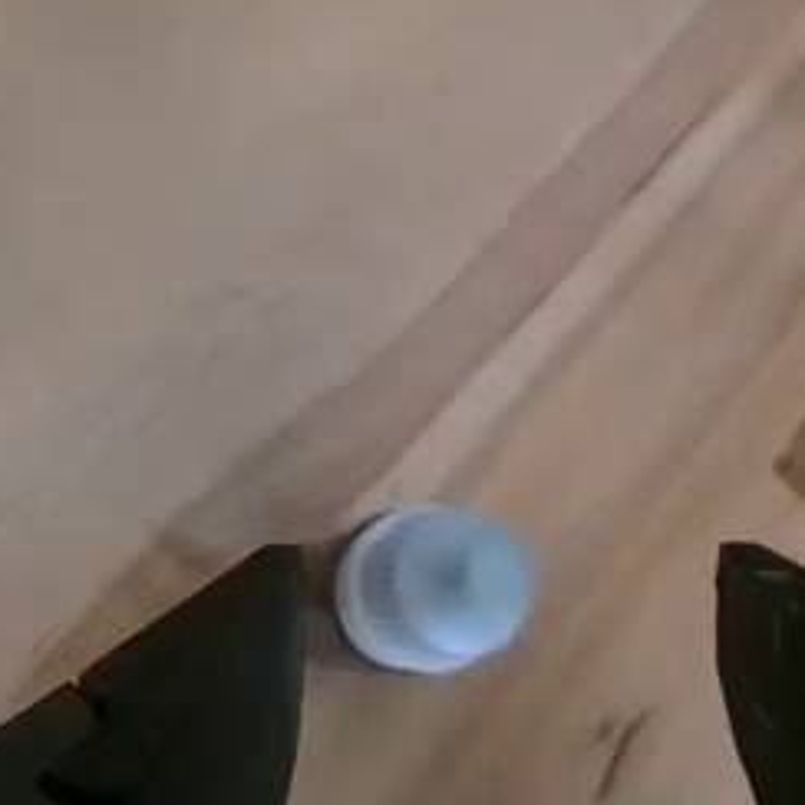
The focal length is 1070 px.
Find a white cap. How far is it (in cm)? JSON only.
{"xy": [437, 575], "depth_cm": 10.4}
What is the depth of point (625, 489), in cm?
15.7
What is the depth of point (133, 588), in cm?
13.2
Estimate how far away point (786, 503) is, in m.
0.166
